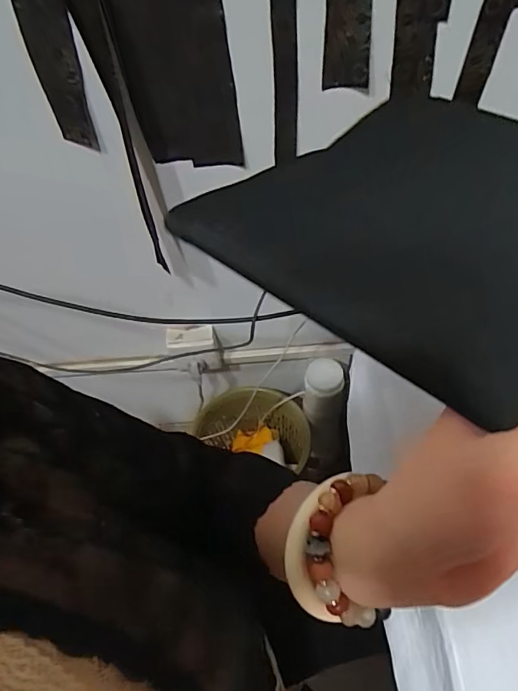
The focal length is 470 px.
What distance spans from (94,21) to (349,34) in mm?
249

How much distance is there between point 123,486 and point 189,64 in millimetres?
460

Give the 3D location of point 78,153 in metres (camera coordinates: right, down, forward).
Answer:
(-0.217, -0.226, 0.628)

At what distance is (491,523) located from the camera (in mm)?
151

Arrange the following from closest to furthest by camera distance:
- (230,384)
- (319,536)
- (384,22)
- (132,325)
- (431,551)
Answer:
(431,551), (319,536), (384,22), (132,325), (230,384)

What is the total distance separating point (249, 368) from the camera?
3.313 ft

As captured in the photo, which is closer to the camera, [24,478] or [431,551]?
[431,551]

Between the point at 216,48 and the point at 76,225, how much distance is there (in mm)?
327

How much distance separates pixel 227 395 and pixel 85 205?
0.514m

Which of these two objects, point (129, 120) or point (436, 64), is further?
point (129, 120)

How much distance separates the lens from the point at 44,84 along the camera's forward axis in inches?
22.10

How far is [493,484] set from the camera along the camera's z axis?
0.153 meters

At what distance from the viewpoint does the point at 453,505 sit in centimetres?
16.0

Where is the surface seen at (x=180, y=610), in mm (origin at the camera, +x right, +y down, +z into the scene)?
(-44, 150, 251)

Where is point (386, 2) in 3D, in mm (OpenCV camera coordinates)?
(122, -317, 494)

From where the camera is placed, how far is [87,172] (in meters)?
0.650

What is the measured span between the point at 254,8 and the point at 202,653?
2.525ft

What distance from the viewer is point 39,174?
67.9cm

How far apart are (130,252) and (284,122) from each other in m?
0.312

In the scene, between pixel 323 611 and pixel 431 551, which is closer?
pixel 431 551

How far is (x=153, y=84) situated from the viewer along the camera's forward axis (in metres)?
0.558

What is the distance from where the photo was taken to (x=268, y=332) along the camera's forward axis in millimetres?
932

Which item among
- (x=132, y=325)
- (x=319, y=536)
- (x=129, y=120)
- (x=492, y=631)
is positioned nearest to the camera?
(x=319, y=536)
